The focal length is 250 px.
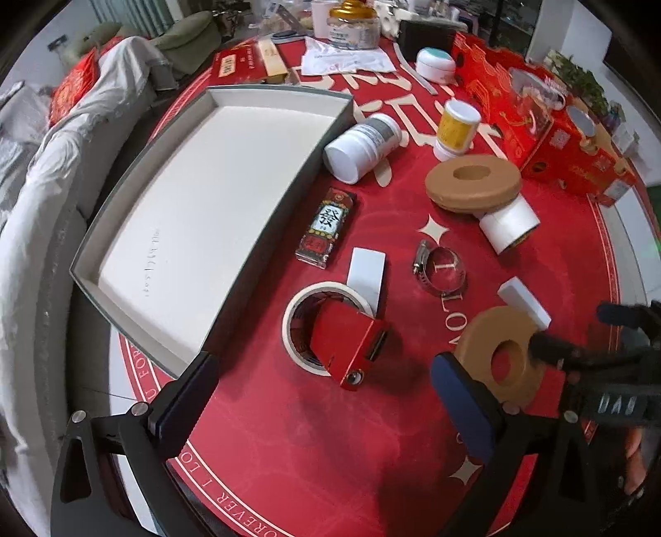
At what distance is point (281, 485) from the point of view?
13.4 cm

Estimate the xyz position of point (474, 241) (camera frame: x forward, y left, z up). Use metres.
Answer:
(0.184, -0.126, 0.034)

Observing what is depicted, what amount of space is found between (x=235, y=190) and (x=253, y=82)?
0.20 m

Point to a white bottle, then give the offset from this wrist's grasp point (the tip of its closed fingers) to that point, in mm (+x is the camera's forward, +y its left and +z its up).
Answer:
[364, 145], offset (48, -32, 143)

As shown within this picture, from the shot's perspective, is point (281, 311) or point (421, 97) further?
point (421, 97)

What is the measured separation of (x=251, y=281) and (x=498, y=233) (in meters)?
0.18

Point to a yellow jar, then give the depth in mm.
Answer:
(455, 128), 170 mm

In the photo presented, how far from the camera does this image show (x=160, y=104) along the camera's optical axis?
107.8 centimetres

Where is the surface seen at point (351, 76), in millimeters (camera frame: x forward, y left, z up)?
(285, -40, 306)

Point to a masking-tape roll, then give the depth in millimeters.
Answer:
(298, 302), 143 millimeters

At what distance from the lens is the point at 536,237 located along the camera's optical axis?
0.599 ft

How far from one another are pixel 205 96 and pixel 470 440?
1.348 feet

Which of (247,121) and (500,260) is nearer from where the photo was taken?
(500,260)

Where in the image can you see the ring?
[479, 343]

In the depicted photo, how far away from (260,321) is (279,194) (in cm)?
10.7

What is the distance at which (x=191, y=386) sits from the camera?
0.259 feet

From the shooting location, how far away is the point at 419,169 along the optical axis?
21.2cm

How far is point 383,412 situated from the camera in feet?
0.49

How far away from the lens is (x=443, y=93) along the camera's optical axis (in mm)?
265

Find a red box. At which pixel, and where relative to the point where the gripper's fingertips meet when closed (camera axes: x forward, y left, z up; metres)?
(347, 343), offset (-0.019, -0.011, 0.007)

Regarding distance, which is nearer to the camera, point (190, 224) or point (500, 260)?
point (500, 260)

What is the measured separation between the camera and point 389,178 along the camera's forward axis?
209mm

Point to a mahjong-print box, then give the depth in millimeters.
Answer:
(326,227), 184 millimeters
